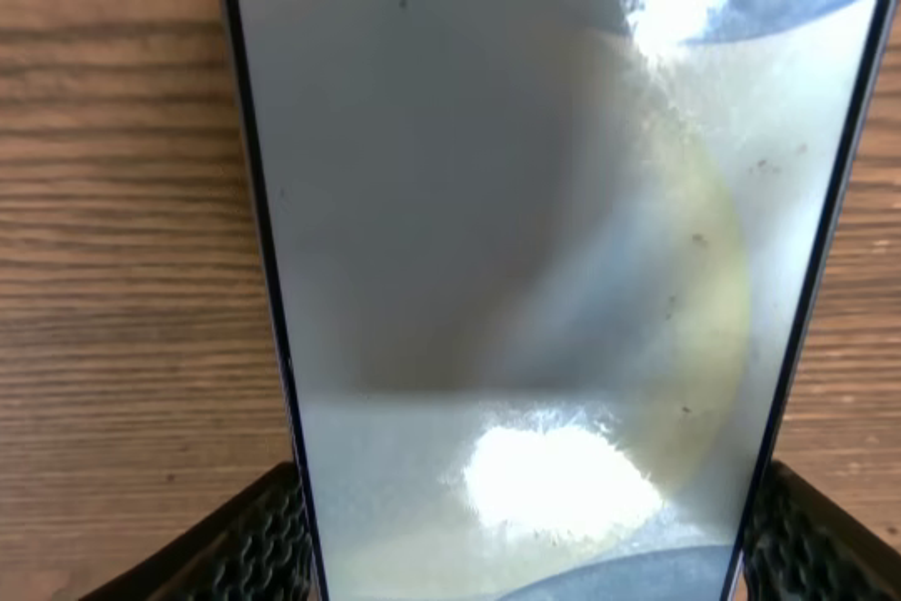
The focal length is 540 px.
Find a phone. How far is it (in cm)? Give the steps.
Location: (551, 167)
Edge pixels: (271, 300), (813, 300)
Size in pixels = 813 - 271 = 542 px
True size ≈ 7.9 cm
Depth = focal length · true size / size in pixels = 540 · 7.9 / 542 = 7.9 cm
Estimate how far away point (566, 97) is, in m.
0.069
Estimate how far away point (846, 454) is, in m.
0.153
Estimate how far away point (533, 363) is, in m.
0.082
